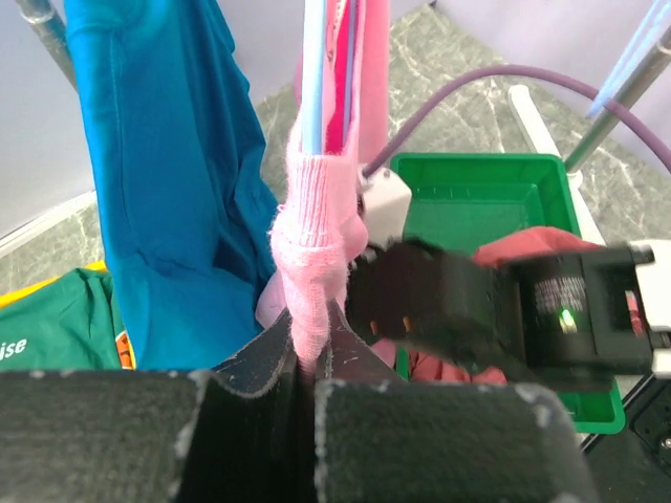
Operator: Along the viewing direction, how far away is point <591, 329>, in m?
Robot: 0.223m.
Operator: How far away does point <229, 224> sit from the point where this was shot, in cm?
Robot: 57.8cm.
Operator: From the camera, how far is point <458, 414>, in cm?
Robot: 3.2cm.
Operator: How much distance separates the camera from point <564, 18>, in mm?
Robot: 649mm.
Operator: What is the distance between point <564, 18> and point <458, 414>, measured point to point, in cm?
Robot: 81.4cm.
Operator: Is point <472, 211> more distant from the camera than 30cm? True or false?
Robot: True.
